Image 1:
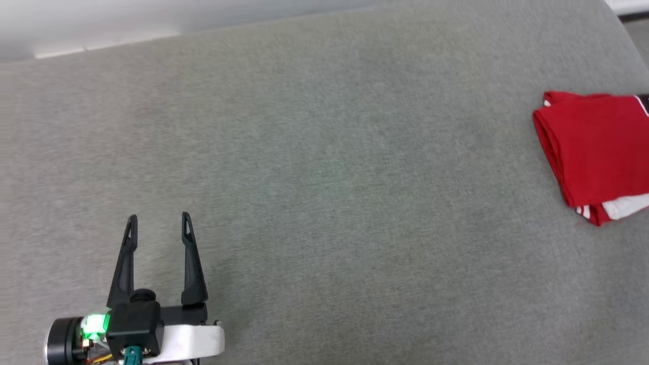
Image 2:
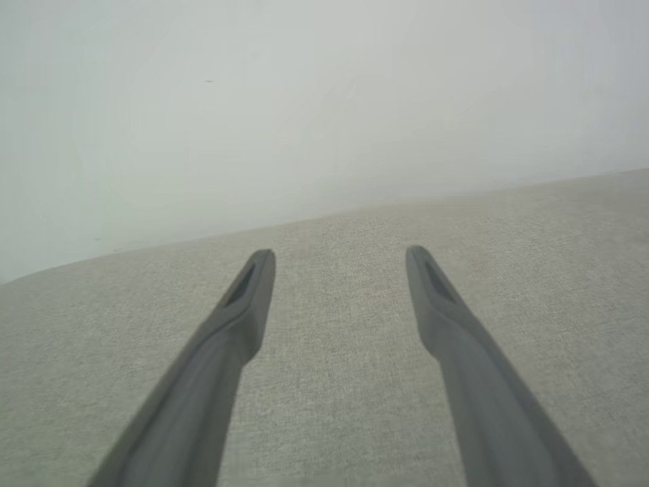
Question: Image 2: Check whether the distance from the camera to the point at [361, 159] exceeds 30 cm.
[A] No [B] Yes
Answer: B

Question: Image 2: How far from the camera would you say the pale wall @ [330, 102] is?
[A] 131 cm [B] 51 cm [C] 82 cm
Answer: B

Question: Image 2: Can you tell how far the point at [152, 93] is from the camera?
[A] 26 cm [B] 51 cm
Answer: B

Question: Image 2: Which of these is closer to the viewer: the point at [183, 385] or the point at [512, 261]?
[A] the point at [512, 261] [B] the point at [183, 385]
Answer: B

